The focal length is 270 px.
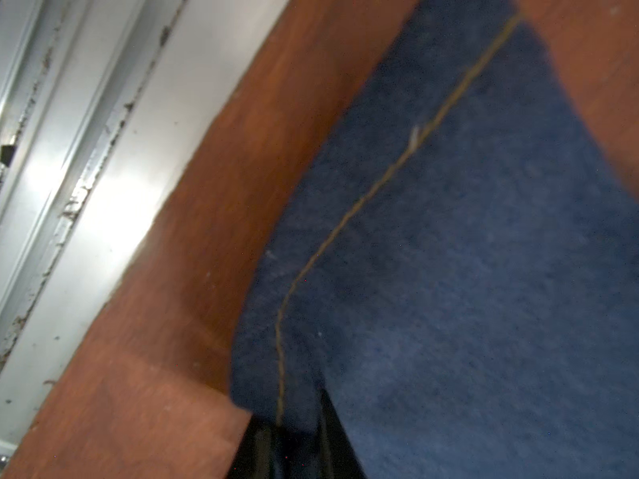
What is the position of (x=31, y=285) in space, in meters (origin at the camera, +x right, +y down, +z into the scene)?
(-0.105, 0.015, 0.087)

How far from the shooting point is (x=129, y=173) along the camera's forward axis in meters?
0.081

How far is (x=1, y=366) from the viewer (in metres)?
0.095

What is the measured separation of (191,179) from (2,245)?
0.080 metres

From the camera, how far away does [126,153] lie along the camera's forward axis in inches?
3.13

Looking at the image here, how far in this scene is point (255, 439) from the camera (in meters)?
0.068

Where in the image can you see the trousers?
(457,290)

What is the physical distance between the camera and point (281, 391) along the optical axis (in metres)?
0.075

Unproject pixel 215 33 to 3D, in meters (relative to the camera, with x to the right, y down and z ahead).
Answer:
(-0.029, -0.053, 0.073)

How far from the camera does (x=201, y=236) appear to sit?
71 millimetres

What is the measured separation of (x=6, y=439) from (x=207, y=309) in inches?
4.95

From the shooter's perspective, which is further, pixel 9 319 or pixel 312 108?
pixel 9 319

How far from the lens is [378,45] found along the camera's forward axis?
6.5 cm

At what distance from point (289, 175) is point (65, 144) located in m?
0.073

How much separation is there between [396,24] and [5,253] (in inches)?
5.42

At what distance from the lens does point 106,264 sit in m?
0.087
